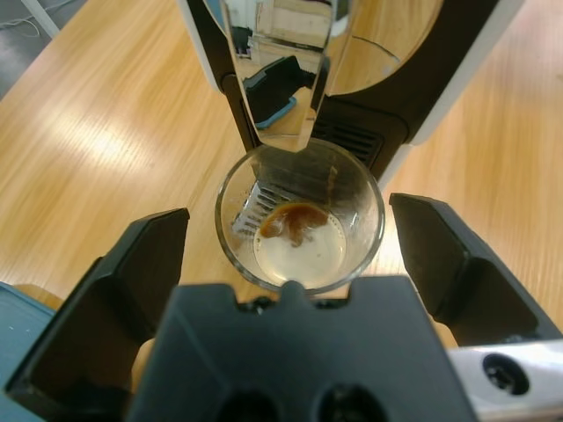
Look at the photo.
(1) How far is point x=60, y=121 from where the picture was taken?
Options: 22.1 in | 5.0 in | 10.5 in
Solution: 10.5 in
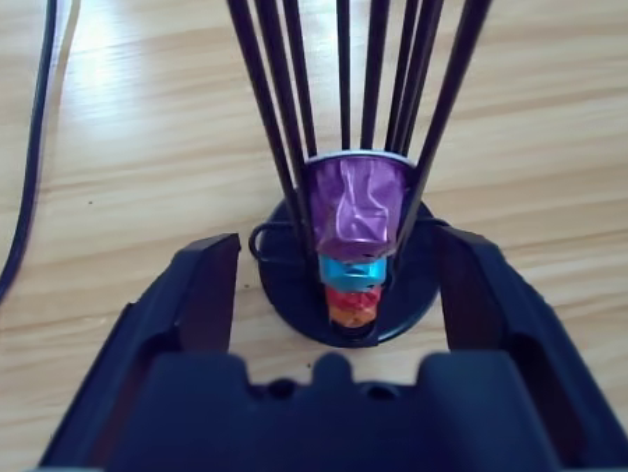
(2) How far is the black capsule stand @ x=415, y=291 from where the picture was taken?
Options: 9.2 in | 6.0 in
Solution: 9.2 in
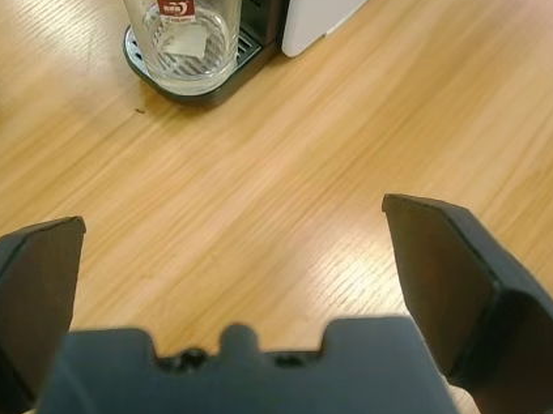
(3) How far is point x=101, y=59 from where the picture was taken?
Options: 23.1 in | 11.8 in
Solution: 11.8 in
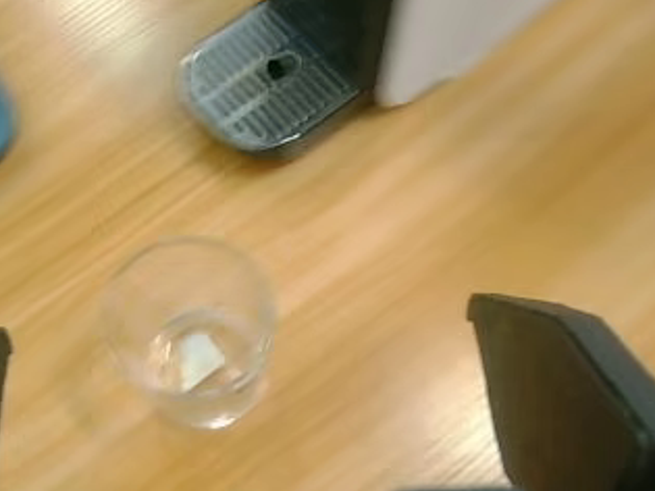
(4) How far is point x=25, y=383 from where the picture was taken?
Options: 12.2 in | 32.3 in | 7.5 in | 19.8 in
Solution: 12.2 in
